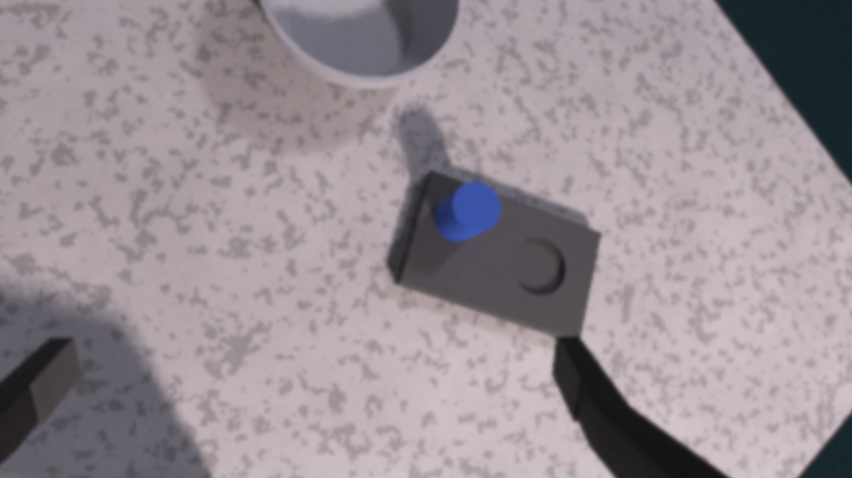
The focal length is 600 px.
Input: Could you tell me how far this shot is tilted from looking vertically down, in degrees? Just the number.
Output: 20
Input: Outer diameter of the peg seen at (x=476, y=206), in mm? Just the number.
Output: 19
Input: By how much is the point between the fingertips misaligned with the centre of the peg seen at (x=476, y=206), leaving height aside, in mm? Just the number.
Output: 86
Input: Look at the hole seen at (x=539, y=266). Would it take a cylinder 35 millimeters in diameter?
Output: no
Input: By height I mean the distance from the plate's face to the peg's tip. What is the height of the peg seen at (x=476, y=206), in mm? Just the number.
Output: 23
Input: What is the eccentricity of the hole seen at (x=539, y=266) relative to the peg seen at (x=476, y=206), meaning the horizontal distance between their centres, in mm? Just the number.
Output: 41
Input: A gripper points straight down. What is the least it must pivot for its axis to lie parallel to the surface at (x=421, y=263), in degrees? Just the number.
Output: 90
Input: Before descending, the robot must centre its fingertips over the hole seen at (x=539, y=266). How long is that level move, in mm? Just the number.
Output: 109
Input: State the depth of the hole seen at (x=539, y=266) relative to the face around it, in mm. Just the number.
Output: 3
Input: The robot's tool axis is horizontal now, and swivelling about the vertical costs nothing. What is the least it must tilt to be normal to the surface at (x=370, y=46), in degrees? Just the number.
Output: 90
